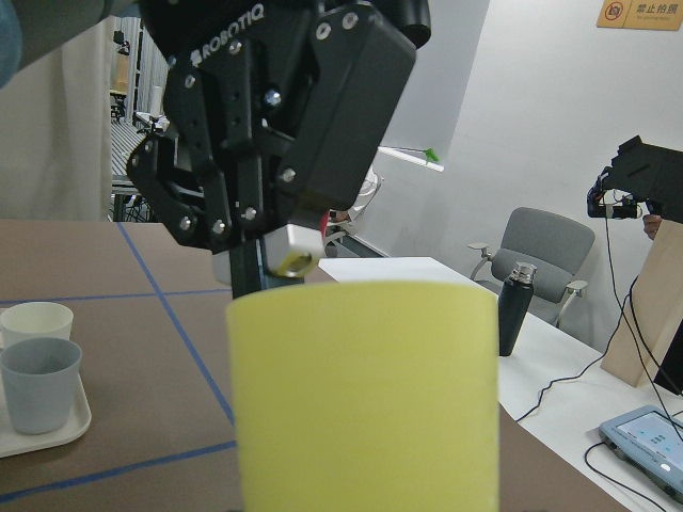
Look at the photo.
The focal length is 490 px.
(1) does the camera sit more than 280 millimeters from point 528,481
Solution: yes
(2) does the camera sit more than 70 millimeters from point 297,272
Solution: yes
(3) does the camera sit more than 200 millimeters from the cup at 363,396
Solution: no
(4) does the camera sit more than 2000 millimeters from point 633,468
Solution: no
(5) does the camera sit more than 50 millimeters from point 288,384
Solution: yes
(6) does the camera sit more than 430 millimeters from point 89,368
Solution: yes
